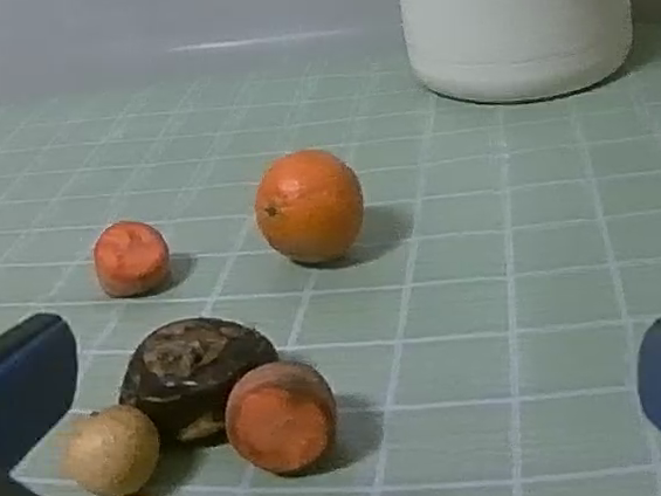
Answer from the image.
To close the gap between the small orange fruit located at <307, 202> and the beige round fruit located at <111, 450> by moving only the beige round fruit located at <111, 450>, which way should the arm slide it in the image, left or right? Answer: right
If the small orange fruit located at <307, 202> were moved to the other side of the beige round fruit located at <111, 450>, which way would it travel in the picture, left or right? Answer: left
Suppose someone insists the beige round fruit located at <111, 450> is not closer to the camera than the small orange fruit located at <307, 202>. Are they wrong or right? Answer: wrong
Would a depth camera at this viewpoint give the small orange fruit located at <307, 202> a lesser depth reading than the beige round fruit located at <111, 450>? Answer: no
